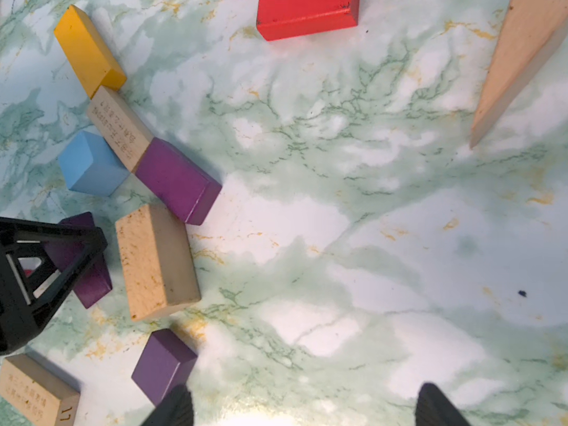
Would the NumPy slice img[:, img.shape[1] // 2:] include the purple brick located at (178, 182)? Answer in JSON.
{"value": "no"}
Were the photo printed and hung upside down on a wall, which of the purple cube located at (167, 360) or the red block located at (308, 3) would be seen nearer the floor? Answer in JSON.
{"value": "the red block"}
Suppose the image is rotated 180 degrees. Which of the purple brick located at (178, 182) or the purple cube located at (167, 360) would end up nearer the top edge? Answer in JSON.
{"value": "the purple cube"}
Which image direction, left or right, takes a centred tool toward the purple brick located at (178, 182)? Answer in JSON.
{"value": "left"}
In image pixel coordinates, with x growing rightward, does the red block located at (308, 3) have a larger x value than the purple cube located at (167, 360)? Answer in JSON.
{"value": "yes"}
Using only one horizontal arrow key, which one, left or right, walks a crosshair from the plain tan block located at (154, 246) onto the red block located at (308, 3)? Answer in JSON.
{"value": "right"}
